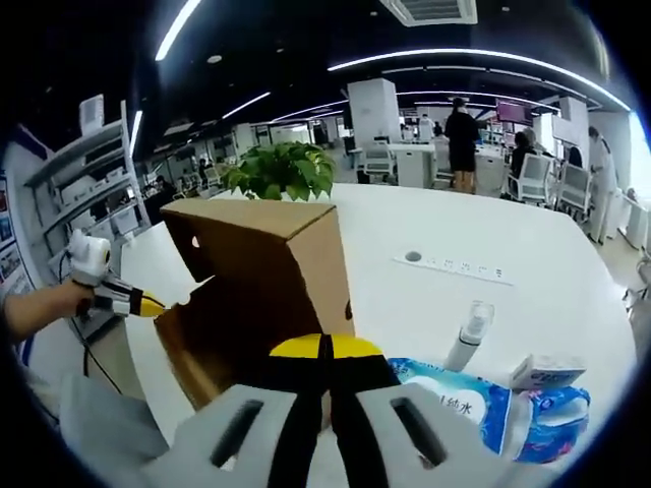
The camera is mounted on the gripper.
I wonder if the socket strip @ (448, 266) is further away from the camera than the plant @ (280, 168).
no
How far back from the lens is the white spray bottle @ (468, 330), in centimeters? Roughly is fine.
Looking through the camera, the white spray bottle @ (468, 330) is about 17 cm away.
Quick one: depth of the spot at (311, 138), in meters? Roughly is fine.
From the lens, the spot at (311, 138) is about 5.59 m away.
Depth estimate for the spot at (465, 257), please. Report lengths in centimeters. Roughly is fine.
Relative to the camera, the spot at (465, 257) sits at a depth of 43 cm.
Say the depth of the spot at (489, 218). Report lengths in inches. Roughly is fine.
The spot at (489, 218) has a depth from the camera of 23 in.
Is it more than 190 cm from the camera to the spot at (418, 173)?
yes
